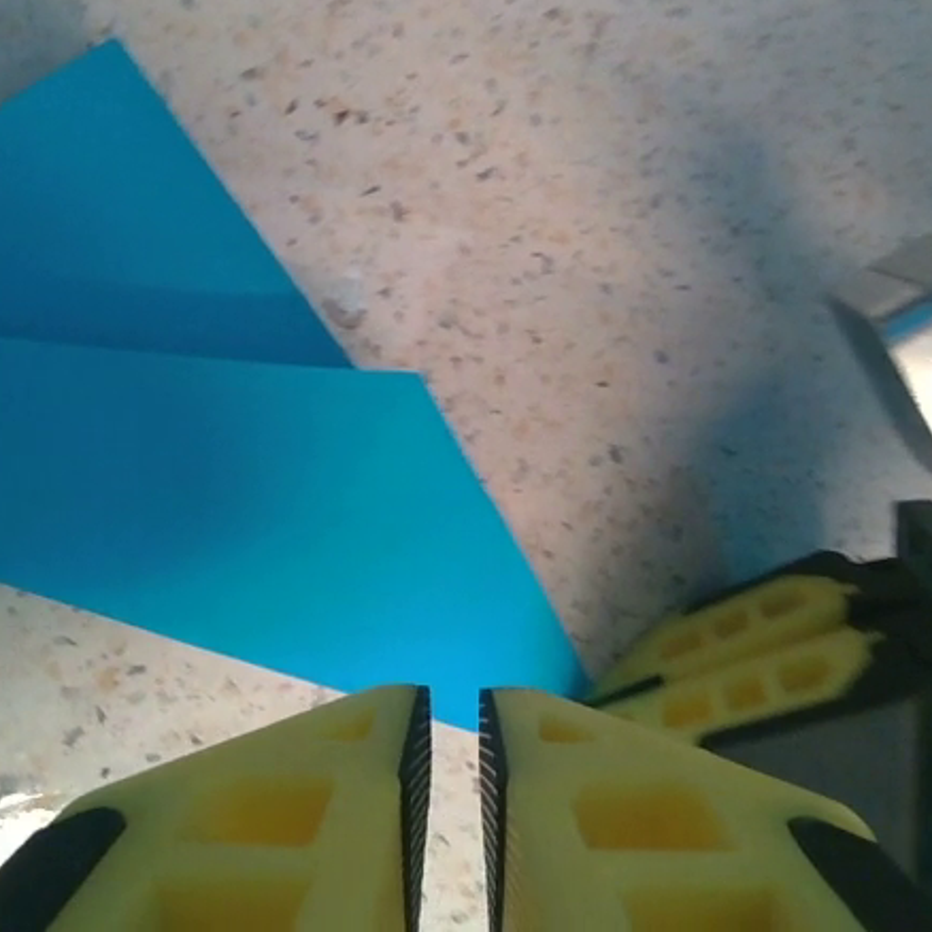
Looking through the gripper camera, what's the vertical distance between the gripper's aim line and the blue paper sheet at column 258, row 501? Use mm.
up by 2 mm
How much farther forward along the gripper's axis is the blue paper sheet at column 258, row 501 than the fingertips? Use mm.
~43 mm
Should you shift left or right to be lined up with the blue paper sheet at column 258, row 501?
left
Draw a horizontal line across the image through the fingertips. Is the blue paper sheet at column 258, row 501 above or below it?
above
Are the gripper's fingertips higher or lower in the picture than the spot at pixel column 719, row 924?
higher
